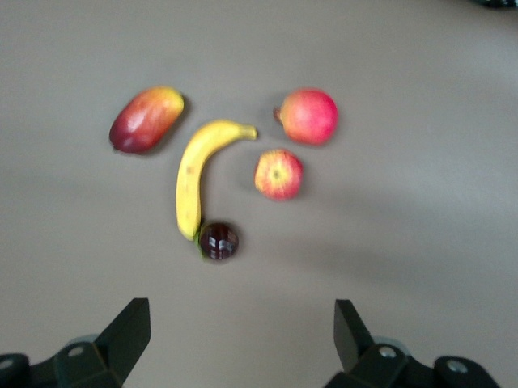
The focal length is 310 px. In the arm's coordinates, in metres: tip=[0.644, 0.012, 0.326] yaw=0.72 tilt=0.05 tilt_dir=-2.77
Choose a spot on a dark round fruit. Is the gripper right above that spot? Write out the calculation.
Dark round fruit: pixel (218, 240)
Going straight down, the gripper lands at: (265, 222)
Error right in the image ≈ -0.065 m
Error up in the image ≈ -0.017 m
Image right, in the arm's axes = (cos(yaw), sin(yaw)) = (cos(0.72), sin(0.72)) = (0.752, 0.659)
Image up, in the arm's axes = (-sin(yaw), cos(yaw)) = (-0.659, 0.752)
Move = error right · image right + error up · image up = -0.065 · (0.752, 0.659) + (-0.017) · (-0.659, 0.752) = (-0.038, -0.056) m
New position = tip + move = (0.644, 0.012) + (-0.038, -0.056) = (0.606, -0.044) m
Length of the move = √((-0.038)² + (-0.056)²) = 0.068 m
Lined up (within 0.02 m)? 0.068 ≥ 0.02, so no
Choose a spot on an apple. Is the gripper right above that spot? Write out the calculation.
Apple: pixel (278, 173)
Going straight down, the gripper lands at: (265, 222)
Error right in the image ≈ 0.022 m
Error up in the image ≈ 0.075 m
Image right, in the arm's axes = (cos(yaw), sin(yaw)) = (cos(0.72), sin(0.72)) = (0.752, 0.659)
Image up, in the arm's axes = (-sin(yaw), cos(yaw)) = (-0.659, 0.752)
Move = error right · image right + error up · image up = 0.022 · (0.752, 0.659) + 0.075 · (-0.659, 0.752) = (-0.033, 0.071) m
New position = tip + move = (0.644, 0.012) + (-0.033, 0.071) = (0.611, 0.083) m
Length of the move = √((-0.033)² + 0.071²) = 0.078 m
Lined up (within 0.02 m)? 0.078 ≥ 0.02, so no
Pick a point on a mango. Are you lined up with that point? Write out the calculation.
Mango: pixel (145, 119)
Going straight down, the gripper lands at: (265, 222)
Error right in the image ≈ -0.159 m
Error up in the image ≈ 0.154 m
Image right, in the arm's axes = (cos(yaw), sin(yaw)) = (cos(0.72), sin(0.72)) = (0.752, 0.659)
Image up, in the arm's axes = (-sin(yaw), cos(yaw)) = (-0.659, 0.752)
Move = error right · image right + error up · image up = -0.159 · (0.752, 0.659) + 0.154 · (-0.659, 0.752) = (-0.221, 0.011) m
New position = tip + move = (0.644, 0.012) + (-0.221, 0.011) = (0.423, 0.023) m
Length of the move = √((-0.221)² + 0.011²) = 0.221 m
Lined up (within 0.02 m)? 0.221 ≥ 0.02, so no
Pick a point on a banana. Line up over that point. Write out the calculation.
Banana: pixel (196, 176)
Going straight down, the gripper lands at: (265, 222)
Error right in the image ≈ -0.096 m
Error up in the image ≈ 0.074 m
Image right, in the arm's axes = (cos(yaw), sin(yaw)) = (cos(0.72), sin(0.72)) = (0.752, 0.659)
Image up, in the arm's axes = (-sin(yaw), cos(yaw)) = (-0.659, 0.752)
Move = error right · image right + error up · image up = -0.096 · (0.752, 0.659) + 0.074 · (-0.659, 0.752) = (-0.121, -0.008) m
New position = tip + move = (0.644, 0.012) + (-0.121, -0.008) = (0.523, 0.004) m
Length of the move = √((-0.121)² + (-0.008)²) = 0.121 m
Already lined up (within 0.02 m)? 0.121 ≥ 0.02, so no
